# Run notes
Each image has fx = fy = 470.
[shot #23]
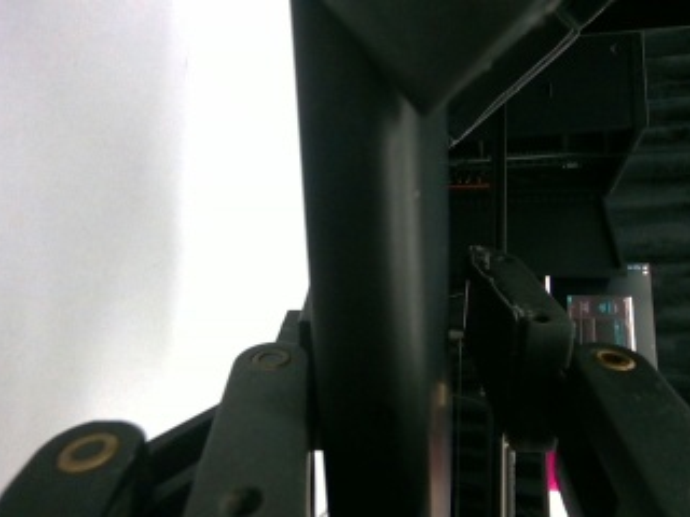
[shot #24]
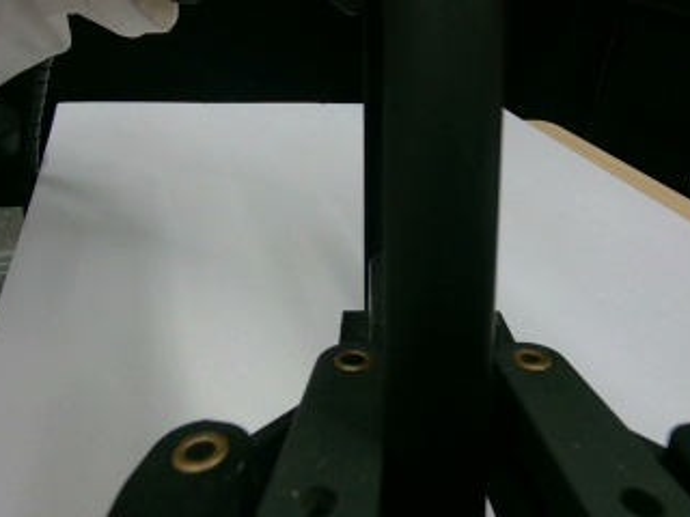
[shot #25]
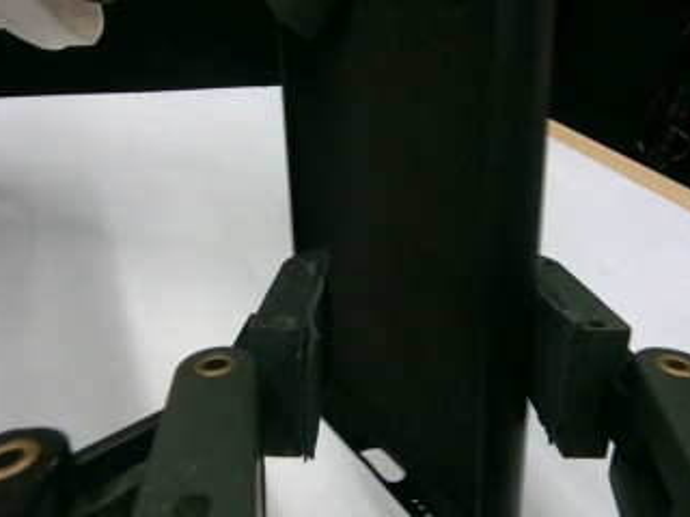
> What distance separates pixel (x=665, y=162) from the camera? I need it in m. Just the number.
1.701
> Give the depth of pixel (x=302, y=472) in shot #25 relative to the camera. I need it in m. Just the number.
0.173
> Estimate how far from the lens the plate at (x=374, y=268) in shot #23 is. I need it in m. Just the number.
0.054
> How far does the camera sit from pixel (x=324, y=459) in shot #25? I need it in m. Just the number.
0.178
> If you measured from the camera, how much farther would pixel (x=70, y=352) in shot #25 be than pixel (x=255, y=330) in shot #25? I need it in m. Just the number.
0.141
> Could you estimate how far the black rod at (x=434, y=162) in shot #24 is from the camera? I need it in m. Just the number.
0.047
